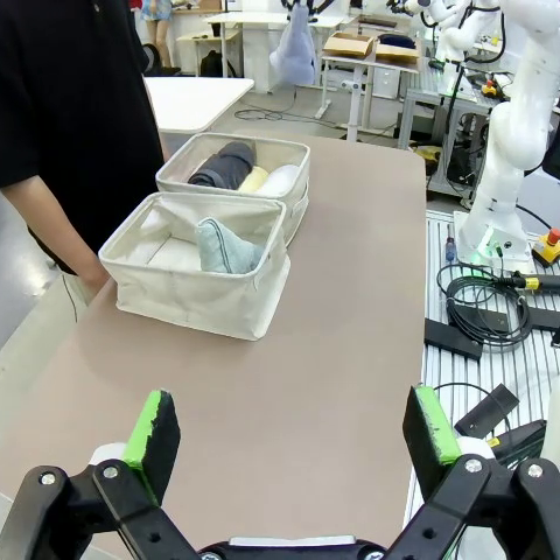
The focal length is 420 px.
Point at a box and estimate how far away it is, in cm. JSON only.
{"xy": [244, 308], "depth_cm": 63.5}
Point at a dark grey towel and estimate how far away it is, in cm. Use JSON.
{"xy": [226, 169], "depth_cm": 81.8}
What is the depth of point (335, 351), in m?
0.671
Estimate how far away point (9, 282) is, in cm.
204.0
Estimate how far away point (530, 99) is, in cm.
75.6
